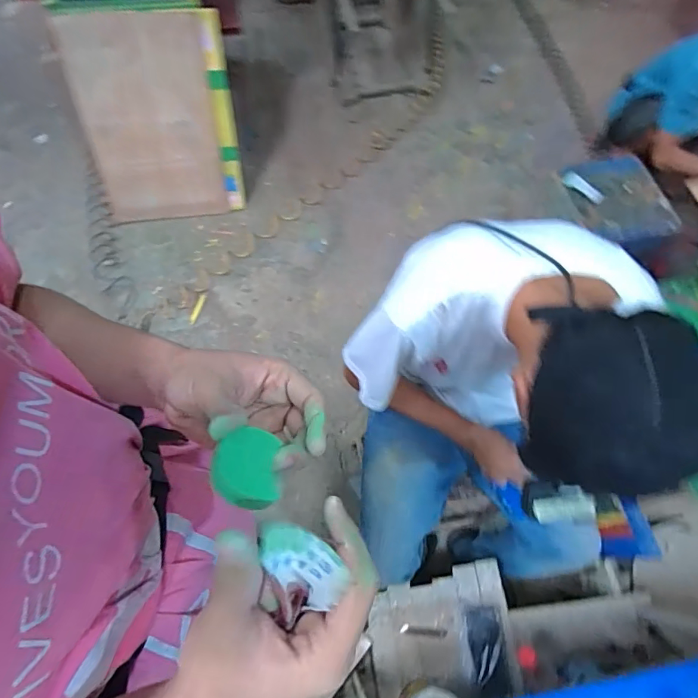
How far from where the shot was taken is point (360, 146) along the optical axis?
1.976 metres

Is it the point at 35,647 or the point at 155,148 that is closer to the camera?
the point at 35,647

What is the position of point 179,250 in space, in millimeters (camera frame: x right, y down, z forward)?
(-623, -362, 1691)

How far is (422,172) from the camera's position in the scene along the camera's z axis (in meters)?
1.950

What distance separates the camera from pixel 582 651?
3.229 ft

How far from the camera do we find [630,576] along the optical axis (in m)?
1.259

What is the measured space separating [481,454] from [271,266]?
1146 millimetres

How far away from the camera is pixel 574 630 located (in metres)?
1.010

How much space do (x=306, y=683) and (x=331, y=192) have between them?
1866 millimetres

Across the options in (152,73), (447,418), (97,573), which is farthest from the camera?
(152,73)

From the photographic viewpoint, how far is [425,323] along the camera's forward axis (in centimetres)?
59.3

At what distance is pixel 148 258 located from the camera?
5.484ft

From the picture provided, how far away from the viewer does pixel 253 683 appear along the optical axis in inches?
8.18

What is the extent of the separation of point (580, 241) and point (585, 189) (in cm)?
78.7

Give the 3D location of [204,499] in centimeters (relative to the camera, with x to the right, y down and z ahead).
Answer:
(-15.4, 16.0, 48.5)

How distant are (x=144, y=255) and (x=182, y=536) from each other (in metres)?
1.463

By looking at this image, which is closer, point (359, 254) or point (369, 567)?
point (369, 567)

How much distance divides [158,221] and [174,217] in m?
0.065

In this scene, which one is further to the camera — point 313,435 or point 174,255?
point 174,255

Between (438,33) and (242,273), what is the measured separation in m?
1.534

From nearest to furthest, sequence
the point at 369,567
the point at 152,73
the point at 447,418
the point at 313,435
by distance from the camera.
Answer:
1. the point at 369,567
2. the point at 313,435
3. the point at 447,418
4. the point at 152,73

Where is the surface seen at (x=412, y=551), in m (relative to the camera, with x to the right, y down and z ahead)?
(0.119, 0.382, 0.865)

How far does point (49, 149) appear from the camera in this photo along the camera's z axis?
6.303ft
